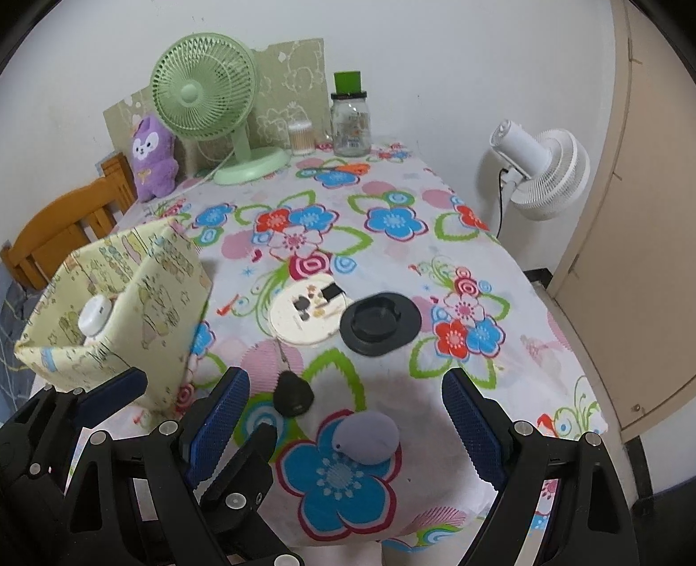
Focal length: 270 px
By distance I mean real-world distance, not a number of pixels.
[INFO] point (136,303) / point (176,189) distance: 51.6 cm
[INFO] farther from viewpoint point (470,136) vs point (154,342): Point (470,136)
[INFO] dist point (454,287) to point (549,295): 128.6 cm
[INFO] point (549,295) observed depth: 113.9 cm
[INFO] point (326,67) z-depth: 49.1 cm
